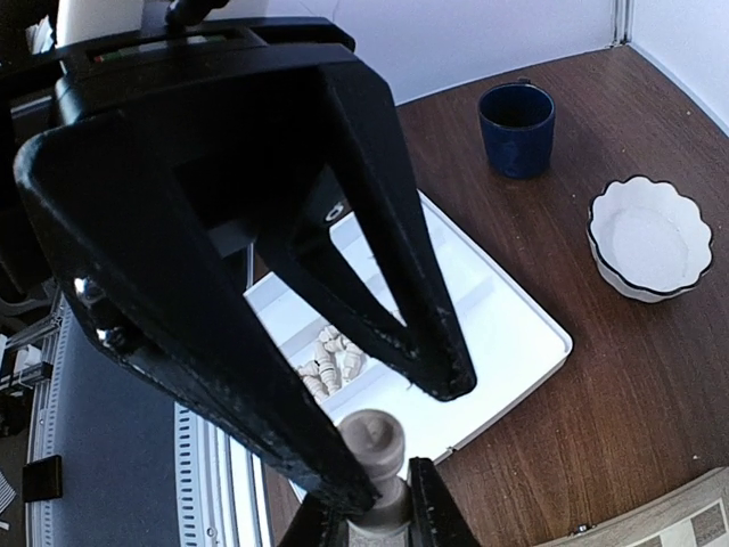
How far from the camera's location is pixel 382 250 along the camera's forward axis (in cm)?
8.3

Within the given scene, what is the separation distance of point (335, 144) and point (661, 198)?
412 millimetres

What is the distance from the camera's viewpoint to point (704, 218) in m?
0.328

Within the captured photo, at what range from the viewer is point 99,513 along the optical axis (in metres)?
0.380

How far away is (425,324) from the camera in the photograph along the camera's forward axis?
8.3cm

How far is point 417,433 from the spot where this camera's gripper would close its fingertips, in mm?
261

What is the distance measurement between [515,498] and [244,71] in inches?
13.74

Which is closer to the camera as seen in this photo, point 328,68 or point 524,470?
point 328,68

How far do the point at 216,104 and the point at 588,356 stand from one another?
35.9cm

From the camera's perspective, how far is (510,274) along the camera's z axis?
38.3 cm

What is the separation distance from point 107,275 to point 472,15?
65.3 cm

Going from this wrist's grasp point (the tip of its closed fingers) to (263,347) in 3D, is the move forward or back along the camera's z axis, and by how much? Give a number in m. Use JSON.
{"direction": "back", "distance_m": 0.037}

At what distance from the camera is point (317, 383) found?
0.376 meters

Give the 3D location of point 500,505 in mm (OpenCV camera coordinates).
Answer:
(112, 202, 278)

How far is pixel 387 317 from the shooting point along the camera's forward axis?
10.1cm

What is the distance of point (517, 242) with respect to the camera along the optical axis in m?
0.398

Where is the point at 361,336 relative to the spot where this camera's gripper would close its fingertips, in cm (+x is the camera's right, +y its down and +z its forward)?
(-0.4, -3.7, 1.0)

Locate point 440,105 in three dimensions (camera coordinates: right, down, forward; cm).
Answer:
(10.7, -25.2, 54.8)

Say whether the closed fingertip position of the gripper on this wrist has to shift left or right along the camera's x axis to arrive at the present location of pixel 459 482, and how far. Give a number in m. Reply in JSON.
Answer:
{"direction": "right", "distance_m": 0.077}

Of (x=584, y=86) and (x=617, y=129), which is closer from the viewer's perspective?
(x=617, y=129)

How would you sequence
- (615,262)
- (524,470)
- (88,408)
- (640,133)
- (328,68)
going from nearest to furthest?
1. (328,68)
2. (524,470)
3. (615,262)
4. (640,133)
5. (88,408)

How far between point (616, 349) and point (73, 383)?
31.09 inches

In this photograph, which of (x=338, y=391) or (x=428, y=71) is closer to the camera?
(x=338, y=391)

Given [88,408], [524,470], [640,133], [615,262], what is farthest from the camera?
[88,408]

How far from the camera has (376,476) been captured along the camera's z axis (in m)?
0.066

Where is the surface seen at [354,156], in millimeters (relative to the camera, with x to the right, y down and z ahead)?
(-3, -24, 78)

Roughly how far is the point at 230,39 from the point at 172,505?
486 millimetres
